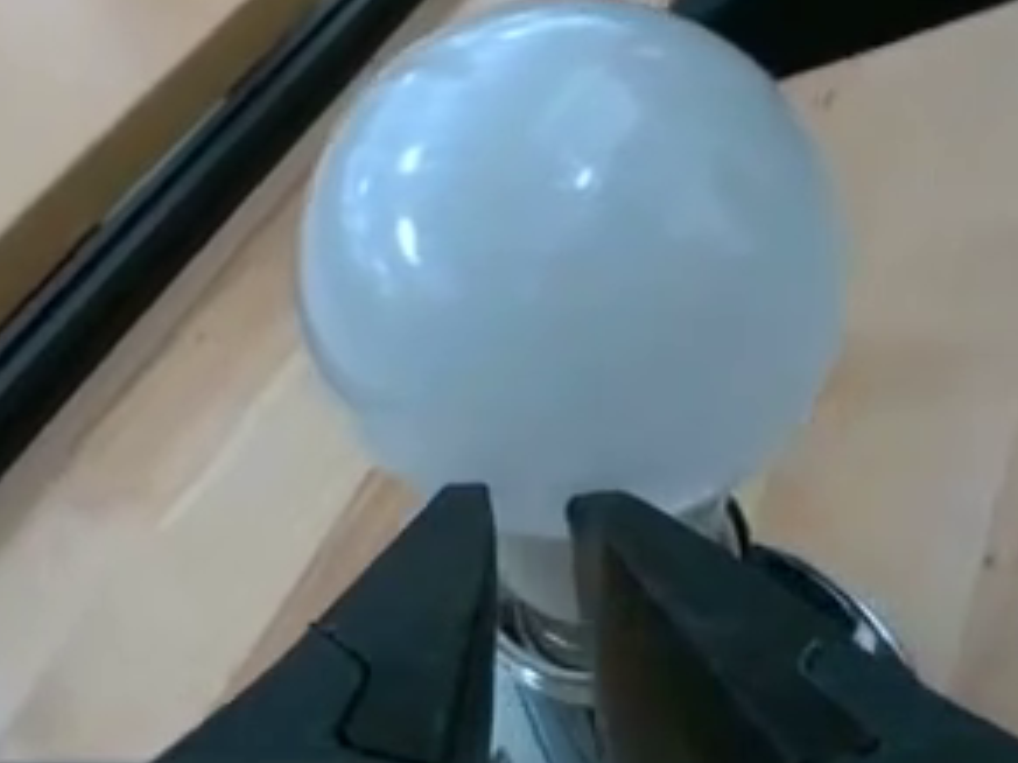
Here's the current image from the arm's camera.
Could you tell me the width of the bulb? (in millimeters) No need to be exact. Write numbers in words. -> fifty-nine millimetres
